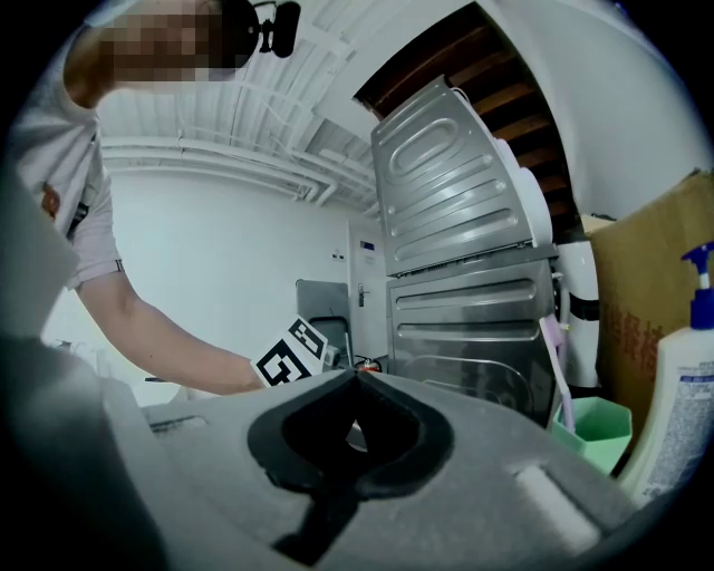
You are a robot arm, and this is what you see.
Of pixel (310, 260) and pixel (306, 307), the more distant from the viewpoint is pixel (310, 260).
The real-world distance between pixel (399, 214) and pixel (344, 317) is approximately 5.1 ft.
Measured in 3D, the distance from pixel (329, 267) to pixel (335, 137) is 5.2 ft.
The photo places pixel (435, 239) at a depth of 1.6 ft.
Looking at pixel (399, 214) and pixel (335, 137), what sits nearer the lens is pixel (399, 214).
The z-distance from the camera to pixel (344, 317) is 6.4 ft.
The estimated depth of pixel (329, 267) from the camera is 7.2 ft.
